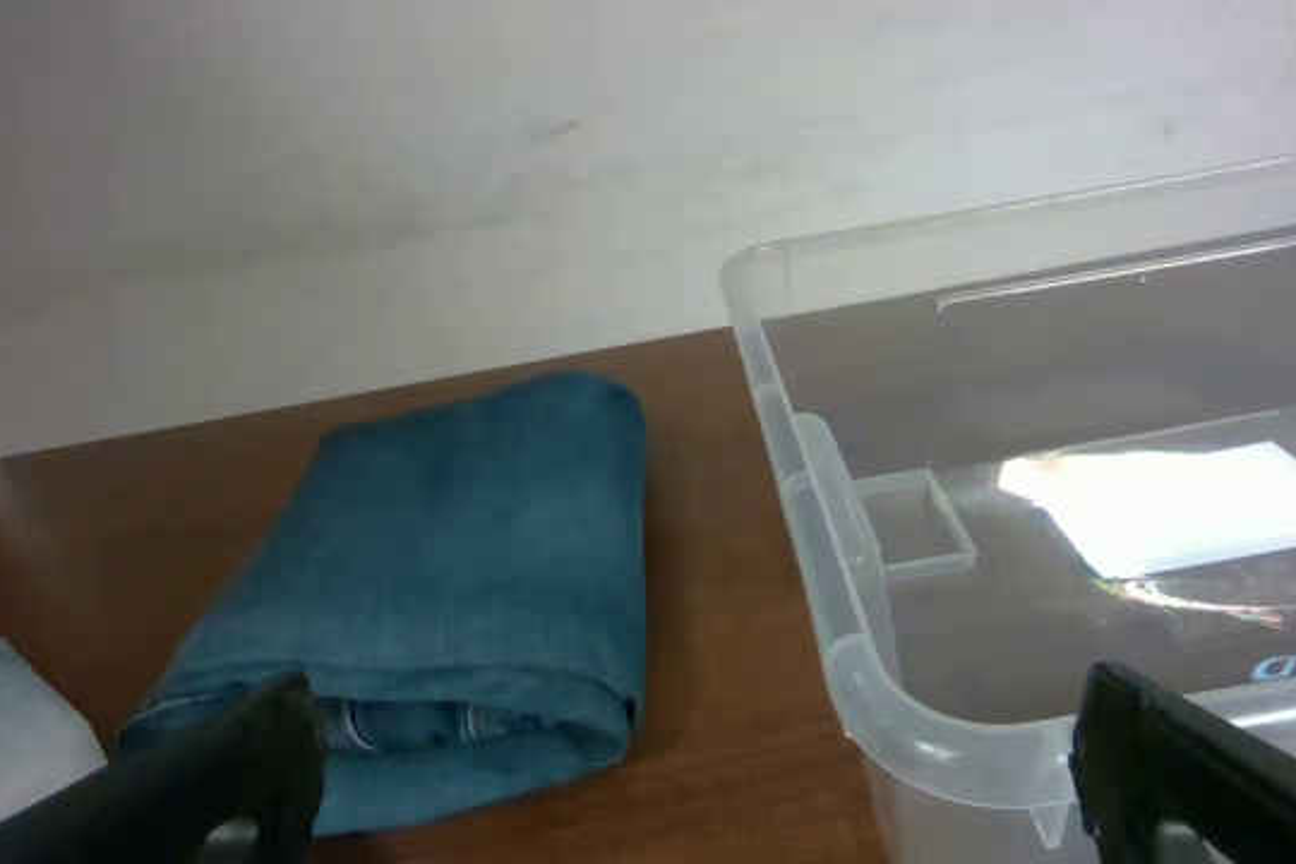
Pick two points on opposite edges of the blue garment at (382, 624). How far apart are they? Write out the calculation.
Actual span ≈ 19.0 cm
Opposite edges: (164, 680), (643, 558)
Span in pixels = sqrt((643 - 164)^2 + (680 - 558)^2) = 494 px
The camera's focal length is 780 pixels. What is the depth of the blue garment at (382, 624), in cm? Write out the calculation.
Depth = focal length * actual span / span in pixels = 780 * 19.0 / 494 = 30.0 cm
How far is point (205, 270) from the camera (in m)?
0.579
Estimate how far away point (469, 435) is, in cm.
41.4
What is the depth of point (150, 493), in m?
0.541
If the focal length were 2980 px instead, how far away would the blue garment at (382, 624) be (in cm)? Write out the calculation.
Depth = focal length * actual span / span in pixels = 2980 * 19.0 / 494 = 114.6 cm
